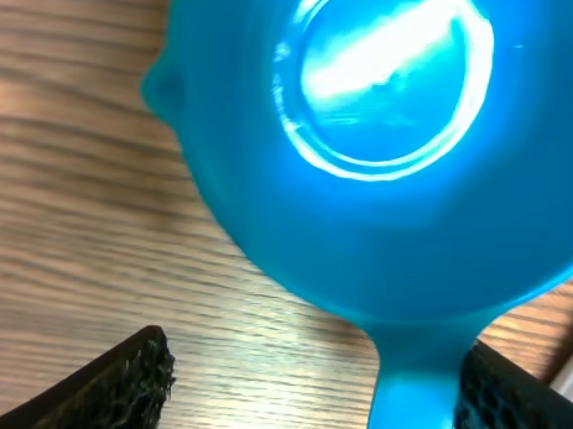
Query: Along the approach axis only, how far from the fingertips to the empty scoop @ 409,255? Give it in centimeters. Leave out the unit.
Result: 1.6
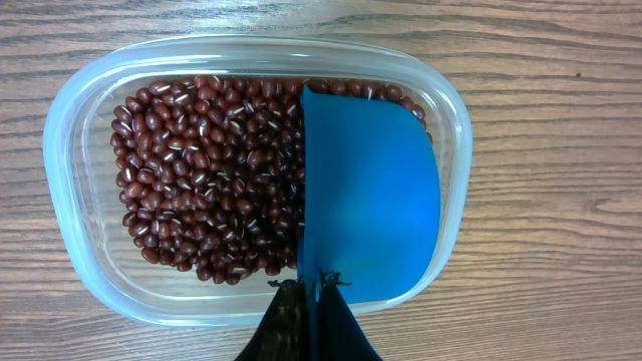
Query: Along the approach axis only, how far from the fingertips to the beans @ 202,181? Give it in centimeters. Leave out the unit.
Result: 5.0
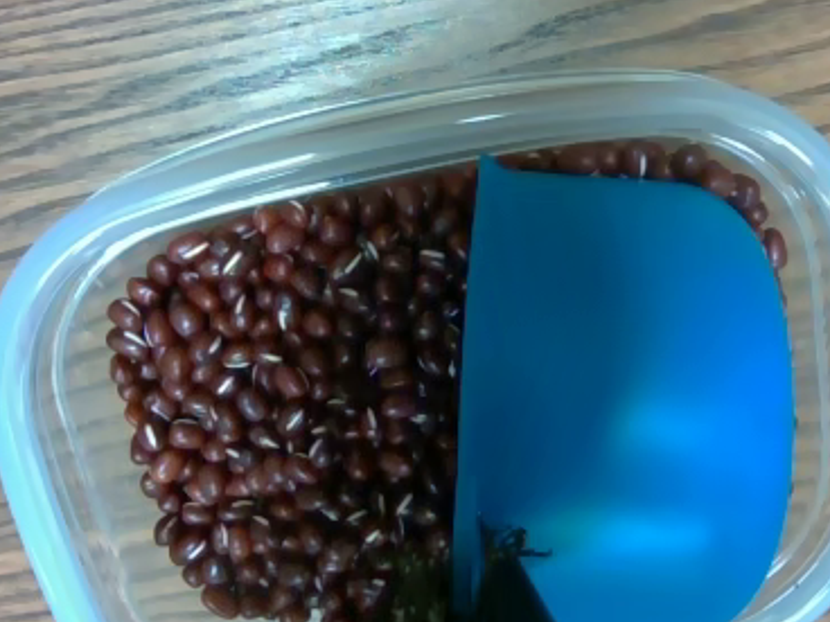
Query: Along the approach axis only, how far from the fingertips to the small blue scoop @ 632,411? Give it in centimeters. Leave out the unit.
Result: 1.9
